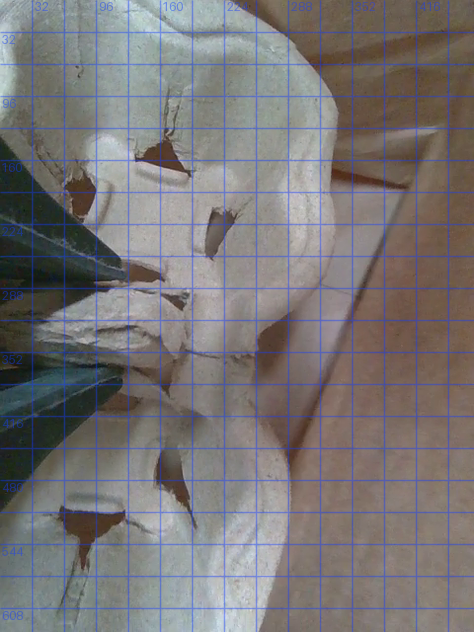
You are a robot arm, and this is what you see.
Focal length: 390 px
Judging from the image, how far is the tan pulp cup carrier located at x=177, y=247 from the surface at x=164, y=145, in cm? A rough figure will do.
Between the tan pulp cup carrier located at x=177, y=247 and the surface at x=164, y=145, the distance is 4 centimetres.
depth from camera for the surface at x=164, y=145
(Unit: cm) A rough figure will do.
The depth of the surface at x=164, y=145 is 14 centimetres.
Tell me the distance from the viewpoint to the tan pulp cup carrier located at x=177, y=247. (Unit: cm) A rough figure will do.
Seen from the camera, the tan pulp cup carrier located at x=177, y=247 lies at a depth of 13 centimetres.
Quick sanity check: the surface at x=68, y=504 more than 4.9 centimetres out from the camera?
Yes
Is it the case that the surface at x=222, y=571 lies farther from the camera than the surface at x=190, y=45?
No
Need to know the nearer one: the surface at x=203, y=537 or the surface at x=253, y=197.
The nearer to the camera, of the surface at x=203, y=537 and the surface at x=253, y=197, is the surface at x=203, y=537.
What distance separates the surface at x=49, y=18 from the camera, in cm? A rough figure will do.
Looking through the camera, the surface at x=49, y=18 is about 10 centimetres away.
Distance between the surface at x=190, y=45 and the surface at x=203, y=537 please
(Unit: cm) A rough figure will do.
The actual distance between the surface at x=190, y=45 and the surface at x=203, y=537 is close to 14 centimetres.
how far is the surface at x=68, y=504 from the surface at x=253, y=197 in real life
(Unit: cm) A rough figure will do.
The segment joining the surface at x=253, y=197 and the surface at x=68, y=504 has a length of 11 centimetres.
